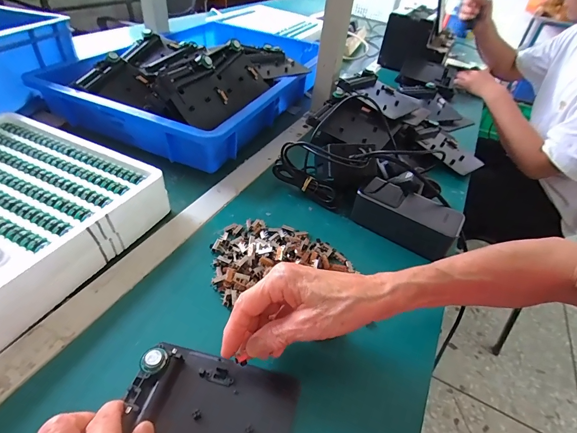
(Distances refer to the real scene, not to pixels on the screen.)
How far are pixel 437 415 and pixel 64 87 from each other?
123.0cm

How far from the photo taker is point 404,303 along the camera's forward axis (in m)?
0.256

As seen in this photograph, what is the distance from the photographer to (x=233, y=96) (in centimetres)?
57.1

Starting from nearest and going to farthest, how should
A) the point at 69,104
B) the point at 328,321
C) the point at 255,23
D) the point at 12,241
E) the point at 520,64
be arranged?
the point at 328,321 → the point at 12,241 → the point at 69,104 → the point at 520,64 → the point at 255,23

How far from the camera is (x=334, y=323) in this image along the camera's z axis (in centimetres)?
23.7

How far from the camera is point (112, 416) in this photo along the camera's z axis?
0.216 m

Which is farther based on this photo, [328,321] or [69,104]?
[69,104]

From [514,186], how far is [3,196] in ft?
3.504

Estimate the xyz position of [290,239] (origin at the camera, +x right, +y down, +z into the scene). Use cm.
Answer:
(0.3, 2.8, 39.2)

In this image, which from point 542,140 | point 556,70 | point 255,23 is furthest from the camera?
point 255,23

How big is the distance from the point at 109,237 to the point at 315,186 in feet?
0.866

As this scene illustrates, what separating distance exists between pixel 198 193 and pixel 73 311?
0.219 meters

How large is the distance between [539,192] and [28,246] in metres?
1.092

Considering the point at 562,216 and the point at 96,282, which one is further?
the point at 562,216

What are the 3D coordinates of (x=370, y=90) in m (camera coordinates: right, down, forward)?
(0.154, -0.238, 0.607)

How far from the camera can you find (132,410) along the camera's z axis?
0.245 m

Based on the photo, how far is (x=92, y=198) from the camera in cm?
36.6

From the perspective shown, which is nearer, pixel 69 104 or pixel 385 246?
pixel 385 246

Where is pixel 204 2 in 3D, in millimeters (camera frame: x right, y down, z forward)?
(-626, -1593, 2410)

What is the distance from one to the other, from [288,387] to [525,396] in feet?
3.876

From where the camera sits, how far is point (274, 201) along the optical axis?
46.7cm

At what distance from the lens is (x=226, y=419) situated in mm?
260

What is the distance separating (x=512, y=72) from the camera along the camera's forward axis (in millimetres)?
1094
